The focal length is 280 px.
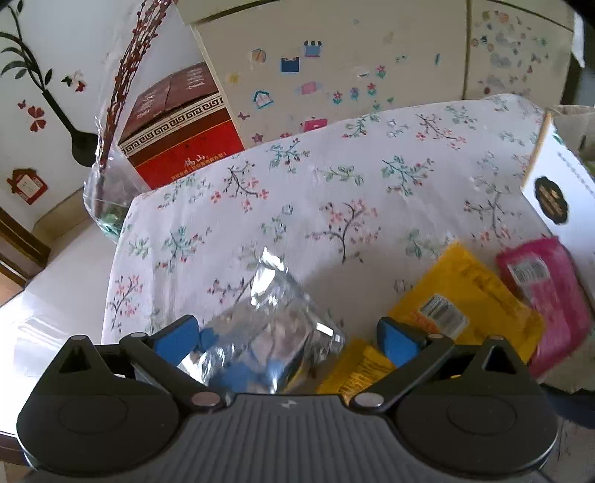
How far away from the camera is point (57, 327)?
60.1 cm

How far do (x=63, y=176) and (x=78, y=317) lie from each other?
0.476m

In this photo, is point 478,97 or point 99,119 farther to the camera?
point 99,119

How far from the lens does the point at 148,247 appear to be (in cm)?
23.5

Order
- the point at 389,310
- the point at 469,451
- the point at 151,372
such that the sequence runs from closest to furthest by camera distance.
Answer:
the point at 469,451
the point at 151,372
the point at 389,310

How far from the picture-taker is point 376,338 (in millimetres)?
148

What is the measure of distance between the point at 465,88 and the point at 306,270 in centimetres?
28.8

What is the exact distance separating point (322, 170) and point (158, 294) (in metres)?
0.171

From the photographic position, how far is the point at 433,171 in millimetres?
199

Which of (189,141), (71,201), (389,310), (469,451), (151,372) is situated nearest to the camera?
(469,451)

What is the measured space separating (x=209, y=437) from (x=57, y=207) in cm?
111.2

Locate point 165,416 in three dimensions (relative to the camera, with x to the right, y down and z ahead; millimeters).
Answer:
(-27, 36, 49)

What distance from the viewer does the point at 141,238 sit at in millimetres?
245

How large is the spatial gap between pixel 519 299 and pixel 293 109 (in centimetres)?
24.6

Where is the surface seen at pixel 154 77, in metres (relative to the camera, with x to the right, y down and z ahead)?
(-0.322, -0.428, 0.505)

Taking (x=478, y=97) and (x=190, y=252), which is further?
(x=478, y=97)

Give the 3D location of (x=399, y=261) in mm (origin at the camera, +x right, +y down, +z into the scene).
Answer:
(72, 3, 169)

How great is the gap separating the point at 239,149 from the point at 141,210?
247 millimetres

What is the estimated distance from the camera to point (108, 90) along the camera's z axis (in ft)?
1.458

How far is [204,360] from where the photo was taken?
0.139m

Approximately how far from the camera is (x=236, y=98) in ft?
0.725

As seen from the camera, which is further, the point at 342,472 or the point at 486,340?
the point at 486,340

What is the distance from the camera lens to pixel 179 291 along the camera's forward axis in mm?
201
